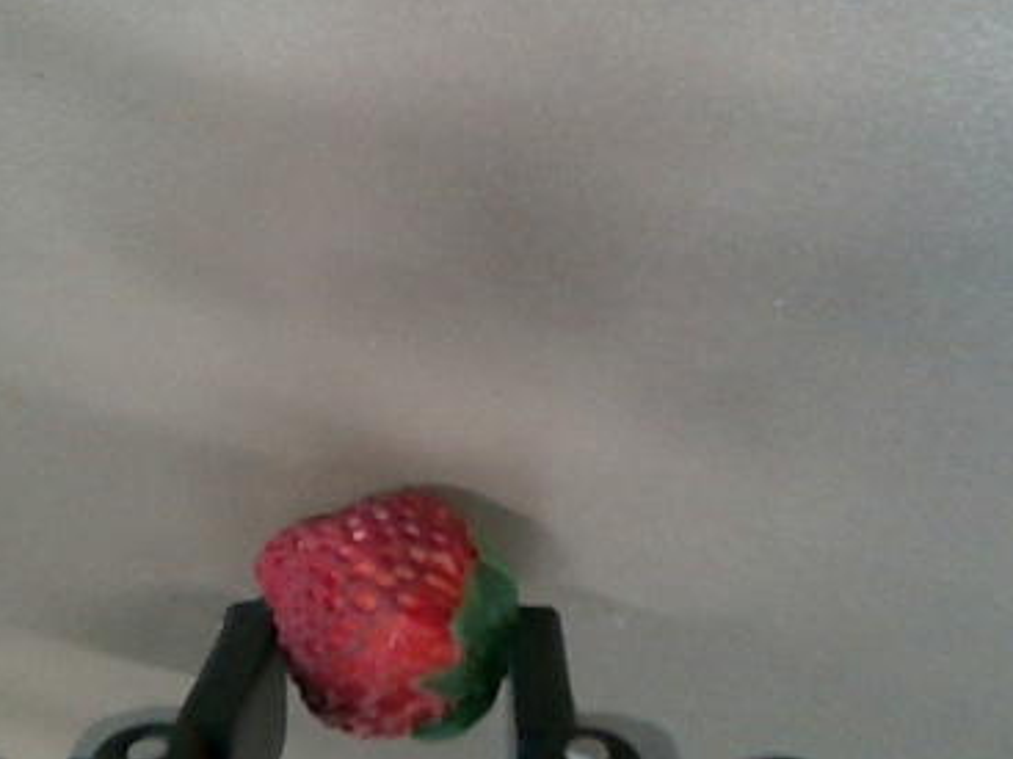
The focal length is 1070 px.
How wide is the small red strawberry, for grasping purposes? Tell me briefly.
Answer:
The small red strawberry: about 1.3 in.
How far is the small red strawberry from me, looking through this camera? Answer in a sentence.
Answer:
I'd estimate 5.4 in.
